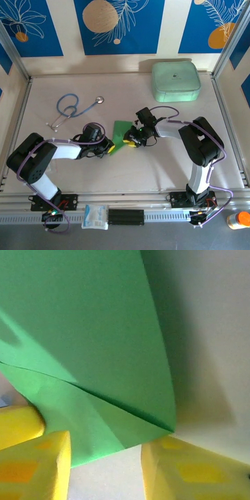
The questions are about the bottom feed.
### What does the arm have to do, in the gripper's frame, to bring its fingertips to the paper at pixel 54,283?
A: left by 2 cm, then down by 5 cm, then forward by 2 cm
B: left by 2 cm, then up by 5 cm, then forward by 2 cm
B

